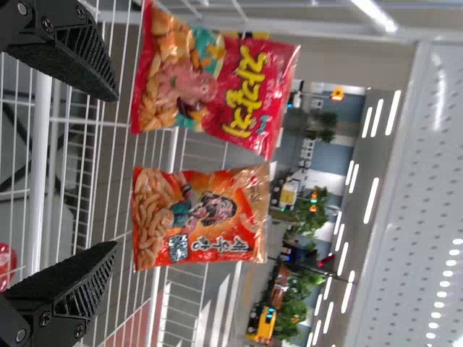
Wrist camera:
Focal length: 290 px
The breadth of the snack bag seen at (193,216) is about 21 centimetres.
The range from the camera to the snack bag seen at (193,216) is 42 centimetres.
